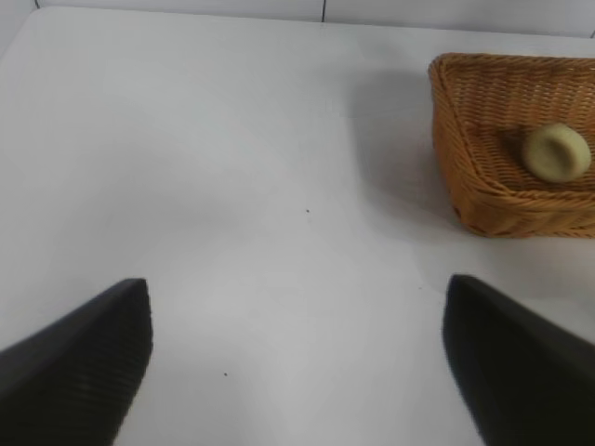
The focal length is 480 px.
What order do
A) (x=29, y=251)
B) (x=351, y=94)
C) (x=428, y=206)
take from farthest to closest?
(x=351, y=94), (x=428, y=206), (x=29, y=251)

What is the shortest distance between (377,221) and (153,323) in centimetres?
22.1

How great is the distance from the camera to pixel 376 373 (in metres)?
0.368

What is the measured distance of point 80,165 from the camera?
48.0 centimetres

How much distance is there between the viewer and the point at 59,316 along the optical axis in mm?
380

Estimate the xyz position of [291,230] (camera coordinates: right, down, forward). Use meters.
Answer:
(-0.011, 0.020, 0.449)

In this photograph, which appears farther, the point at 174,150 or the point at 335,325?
the point at 174,150

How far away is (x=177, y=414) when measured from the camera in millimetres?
340

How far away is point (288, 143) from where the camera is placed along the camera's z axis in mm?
521

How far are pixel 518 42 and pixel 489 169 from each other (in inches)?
11.88

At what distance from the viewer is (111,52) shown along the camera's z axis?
60.0cm

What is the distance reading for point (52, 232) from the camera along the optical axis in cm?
42.9

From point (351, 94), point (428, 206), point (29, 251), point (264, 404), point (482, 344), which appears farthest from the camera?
point (351, 94)

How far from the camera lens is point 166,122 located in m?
0.529

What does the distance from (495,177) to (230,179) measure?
26.4 centimetres

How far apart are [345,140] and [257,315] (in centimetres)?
23.0

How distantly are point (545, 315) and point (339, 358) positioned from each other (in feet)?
0.592

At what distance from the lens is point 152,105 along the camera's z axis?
545mm

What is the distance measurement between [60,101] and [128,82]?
77 millimetres

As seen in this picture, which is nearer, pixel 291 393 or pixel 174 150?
pixel 291 393

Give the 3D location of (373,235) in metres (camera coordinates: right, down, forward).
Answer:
(0.066, 0.024, 0.451)

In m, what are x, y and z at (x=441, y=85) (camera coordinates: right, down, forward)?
(0.130, -0.117, 0.456)

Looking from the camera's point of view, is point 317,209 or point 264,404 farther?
point 317,209
